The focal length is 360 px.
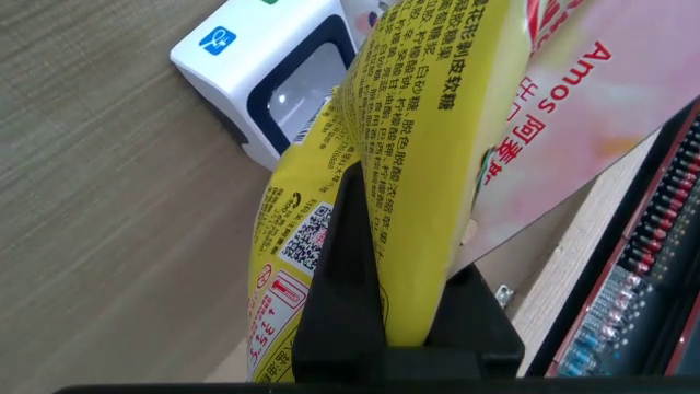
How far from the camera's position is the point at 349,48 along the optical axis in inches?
9.86

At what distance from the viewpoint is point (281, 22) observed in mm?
208

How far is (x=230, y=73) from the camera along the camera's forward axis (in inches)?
7.81

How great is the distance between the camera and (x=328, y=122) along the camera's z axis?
0.432 ft

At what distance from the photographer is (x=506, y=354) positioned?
6.5 centimetres

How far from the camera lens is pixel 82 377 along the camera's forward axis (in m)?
0.313

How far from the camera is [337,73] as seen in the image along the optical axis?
25.6 centimetres
